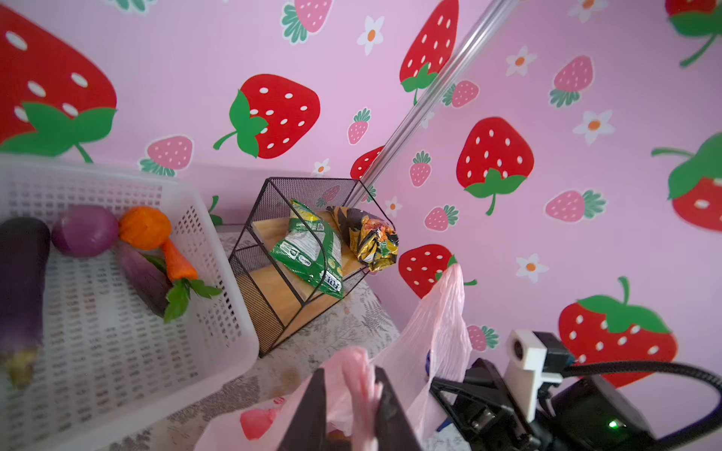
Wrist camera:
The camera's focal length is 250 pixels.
Q1. Lateral shift needed to align the end effector with the yellow-black packet at (369, 237)? (Unit: centimeters) Round it.
A1. right: 4 cm

Q2. How far does the arm still need to advance before the fingertips are even with the yellow-black packet at (369, 237)? (Unit: centimeters) Round it.
A2. 34 cm

Q3. Tell me whether the green packet at (297, 251) is left or right of the end effector.
A3. left

Q4. How much does the wrist need to advance for the fingertips to be even with the green packet at (297, 251)? (Unit: centimeters) Round it.
A4. 27 cm

